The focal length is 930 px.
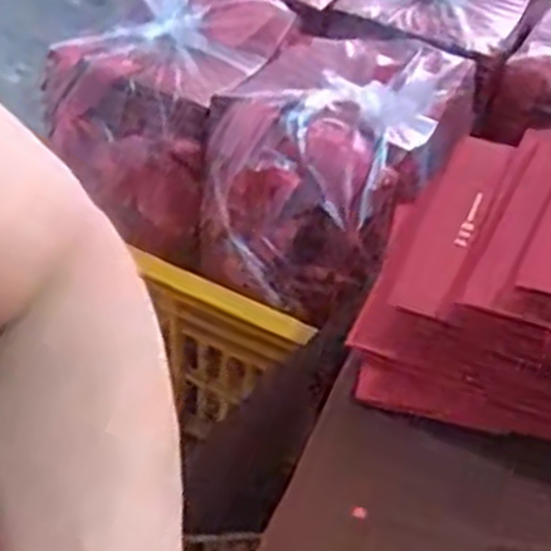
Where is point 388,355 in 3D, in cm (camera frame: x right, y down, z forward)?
(5.1, 3.6, 42.2)

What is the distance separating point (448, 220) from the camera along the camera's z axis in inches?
18.18

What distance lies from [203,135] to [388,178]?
0.437 ft

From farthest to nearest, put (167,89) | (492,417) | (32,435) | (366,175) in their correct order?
(167,89), (366,175), (492,417), (32,435)

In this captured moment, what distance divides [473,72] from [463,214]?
0.242 m

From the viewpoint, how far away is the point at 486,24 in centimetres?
75.1

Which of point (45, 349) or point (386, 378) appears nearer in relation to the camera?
point (45, 349)

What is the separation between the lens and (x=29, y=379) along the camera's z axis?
10.65 inches

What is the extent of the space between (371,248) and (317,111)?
92 millimetres

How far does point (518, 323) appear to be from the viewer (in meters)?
0.369

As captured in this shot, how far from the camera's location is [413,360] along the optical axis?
1.373ft

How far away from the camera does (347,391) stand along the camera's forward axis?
0.429 meters

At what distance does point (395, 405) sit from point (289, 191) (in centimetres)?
20.0

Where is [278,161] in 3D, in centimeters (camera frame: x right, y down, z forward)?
(0.2, -7.1, 57.8)

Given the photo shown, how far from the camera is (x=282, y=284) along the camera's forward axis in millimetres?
609

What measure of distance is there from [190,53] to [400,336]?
1.129 feet

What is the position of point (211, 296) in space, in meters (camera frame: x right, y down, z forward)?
(-0.043, 0.014, 0.624)

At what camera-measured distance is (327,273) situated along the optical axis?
592 mm

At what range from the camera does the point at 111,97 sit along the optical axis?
0.662 meters

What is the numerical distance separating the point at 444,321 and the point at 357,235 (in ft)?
0.578

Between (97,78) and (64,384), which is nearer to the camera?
(64,384)

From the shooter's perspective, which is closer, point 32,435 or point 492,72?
point 32,435

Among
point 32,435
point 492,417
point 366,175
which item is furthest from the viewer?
point 366,175
